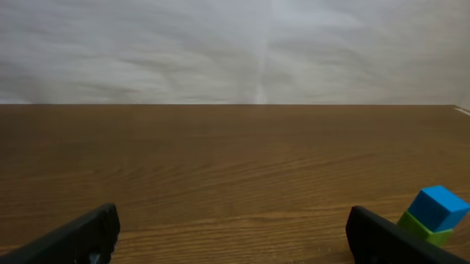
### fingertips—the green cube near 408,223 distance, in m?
The fingertips are 0.225 meters from the green cube near 408,223.

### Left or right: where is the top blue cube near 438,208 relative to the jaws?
Right, that's it.

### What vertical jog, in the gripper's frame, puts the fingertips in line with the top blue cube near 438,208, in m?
The TCP, moving up or down in gripper coordinates to center on the top blue cube near 438,208, needs to go 0.077 meters down.

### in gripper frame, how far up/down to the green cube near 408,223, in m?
The up/down offset of the green cube near 408,223 from the tool axis, in the gripper's own frame, is 0.107 meters down.

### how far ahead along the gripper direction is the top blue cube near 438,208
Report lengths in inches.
3.8 inches more.

